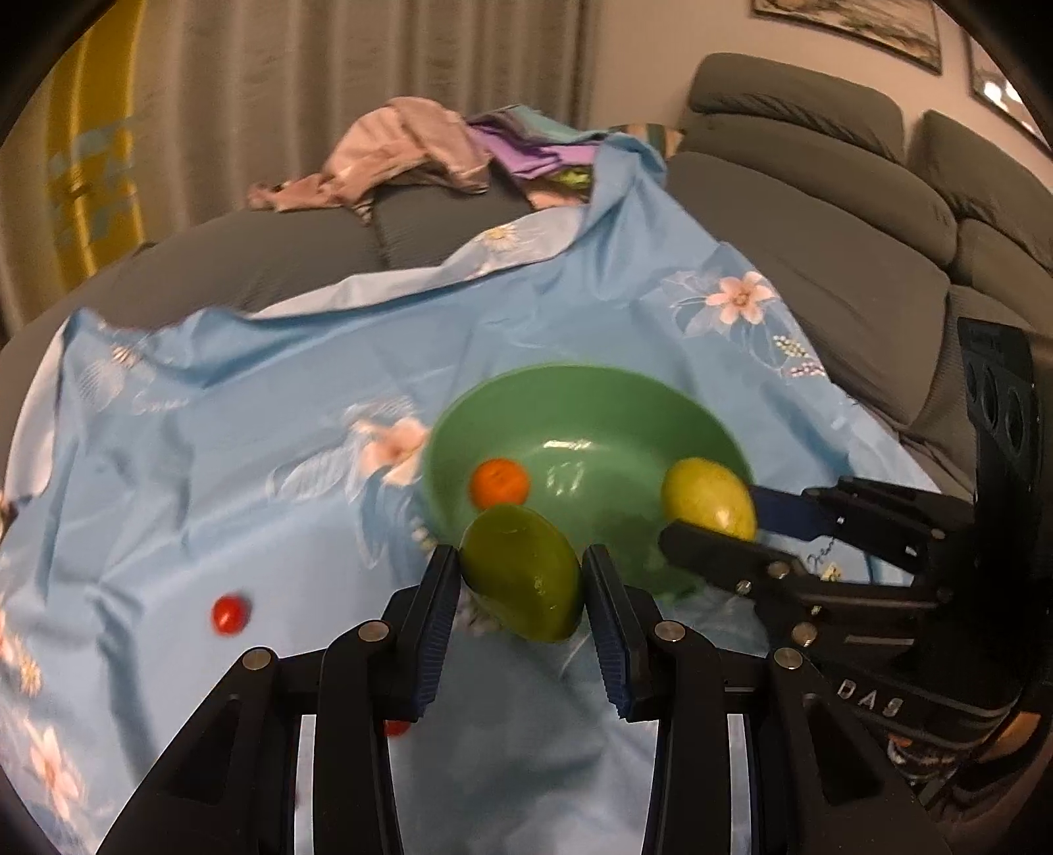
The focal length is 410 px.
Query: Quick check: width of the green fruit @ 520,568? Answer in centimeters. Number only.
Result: 4.1
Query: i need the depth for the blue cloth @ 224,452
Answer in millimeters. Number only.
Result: 316
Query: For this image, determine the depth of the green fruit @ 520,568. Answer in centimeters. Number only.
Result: 10.2
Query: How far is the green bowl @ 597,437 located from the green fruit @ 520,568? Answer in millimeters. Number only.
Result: 244
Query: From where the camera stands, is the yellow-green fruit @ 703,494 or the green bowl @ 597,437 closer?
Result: yellow-green fruit
